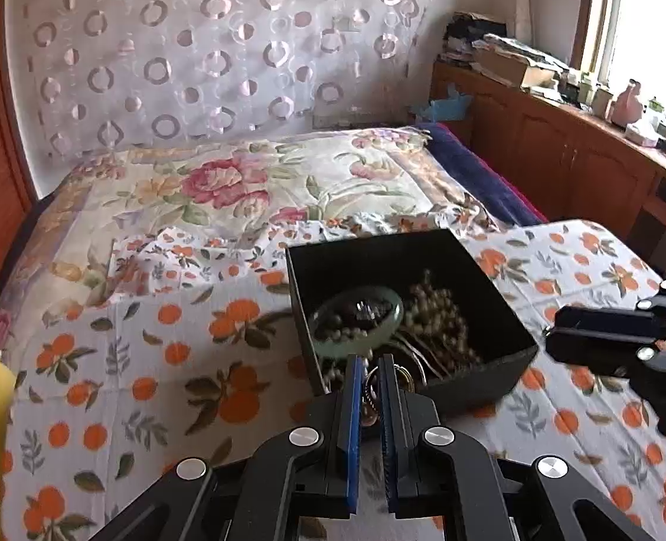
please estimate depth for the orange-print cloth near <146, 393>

approximately 22.2 cm

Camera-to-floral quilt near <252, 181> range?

approximately 102.8 cm

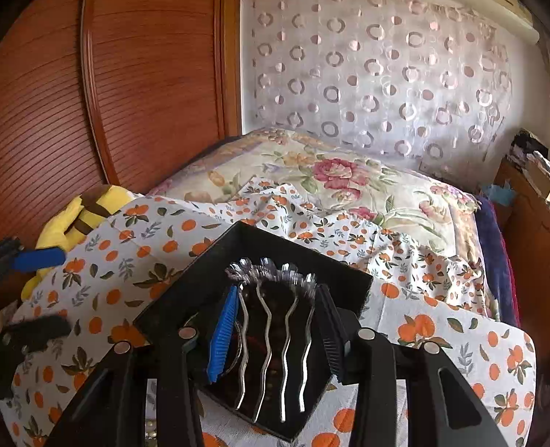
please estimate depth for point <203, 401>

approximately 12.7 cm

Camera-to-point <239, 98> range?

approximately 198.6 cm

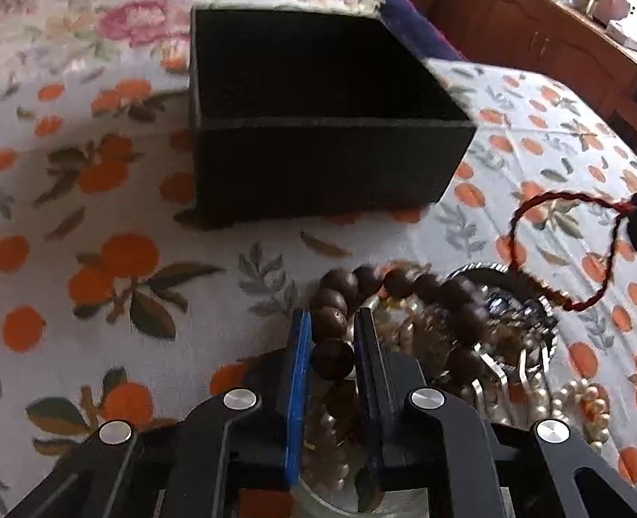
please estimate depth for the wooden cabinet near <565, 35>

approximately 107.9 cm

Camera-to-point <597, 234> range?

approximately 23.8 cm

